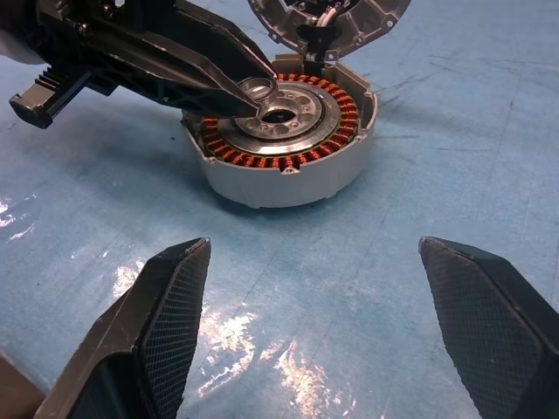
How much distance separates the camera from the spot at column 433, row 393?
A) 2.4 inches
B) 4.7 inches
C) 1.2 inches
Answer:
B
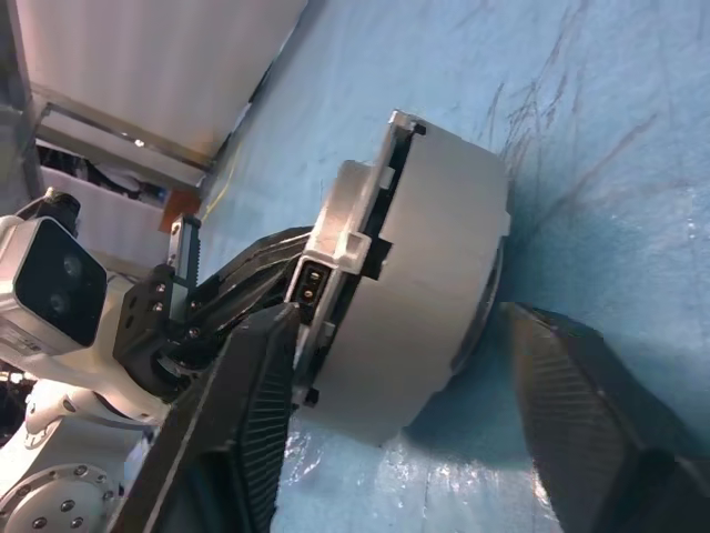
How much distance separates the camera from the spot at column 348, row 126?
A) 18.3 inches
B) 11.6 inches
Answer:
B
